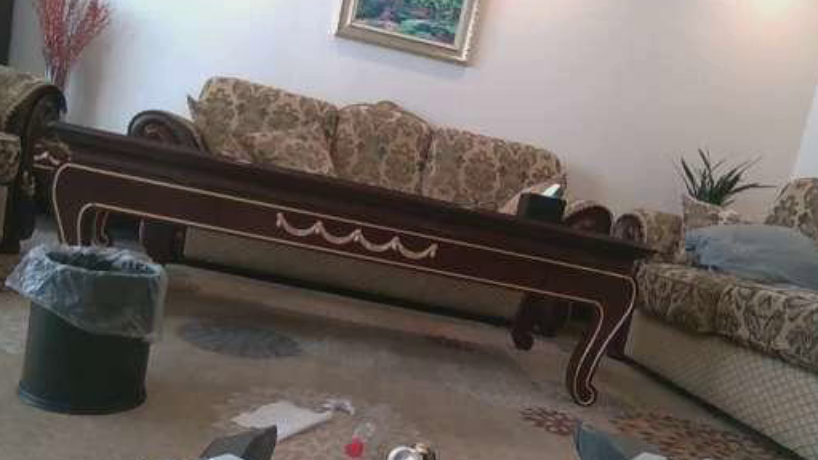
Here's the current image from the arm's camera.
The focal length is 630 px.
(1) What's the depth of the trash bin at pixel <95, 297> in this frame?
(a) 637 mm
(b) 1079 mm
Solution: b
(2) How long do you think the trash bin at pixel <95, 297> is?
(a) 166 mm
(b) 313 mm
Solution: b
